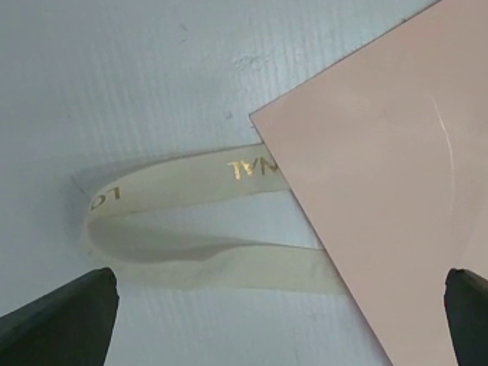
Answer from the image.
To line the gripper up with the cream ribbon at pixel (191, 181), it needs to move 1.8in to the left.
The approach depth from the fingertips to the cream ribbon at pixel (191, 181) is about 4.3in.
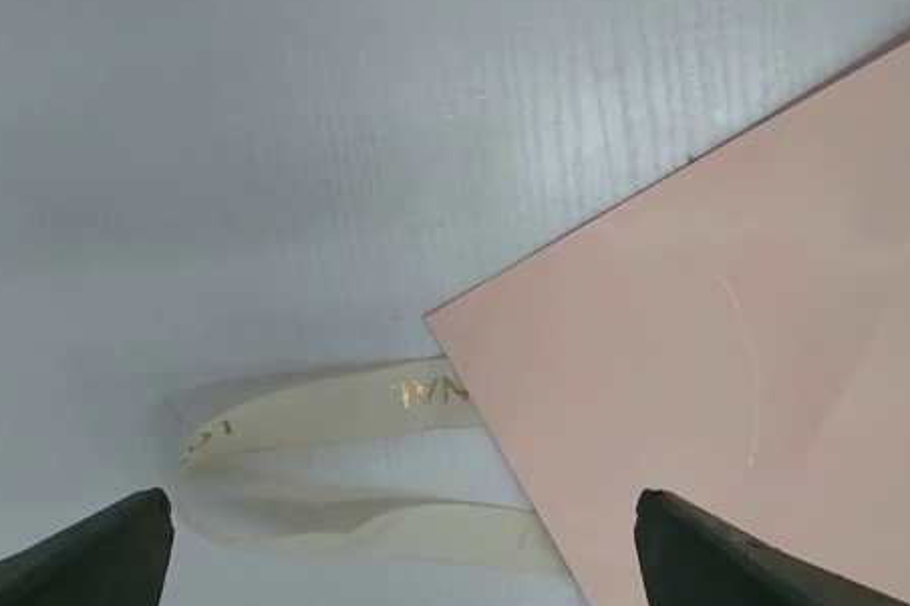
To line the gripper up with the paper at pixel (806, 367), it needs to move 5.3in to the right.
The approach depth from the fingertips to the cream ribbon at pixel (333, 413) is about 3.4in.
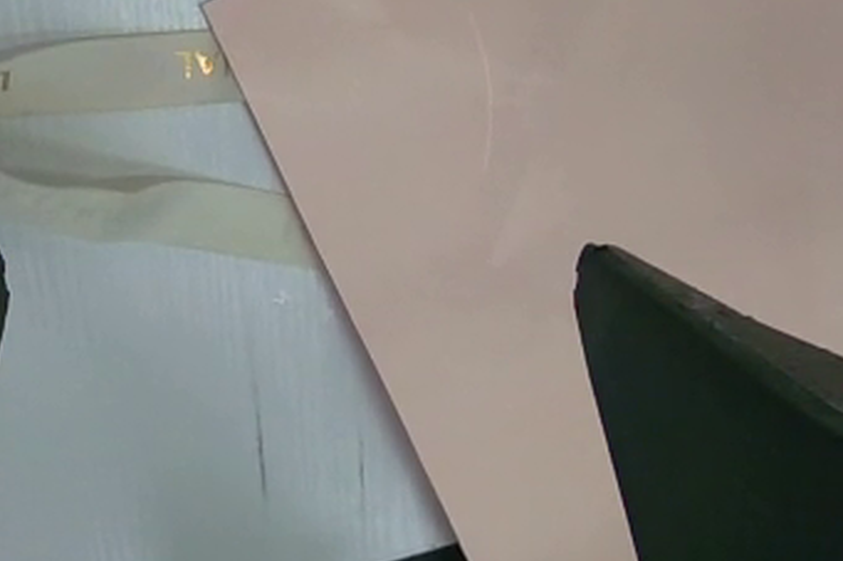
To line the gripper up with the ribbon at pixel (82, 196), it needs to move 2.7in to the left.
The approach depth from the fingertips to the ribbon at pixel (82, 196) is about 4.2in.
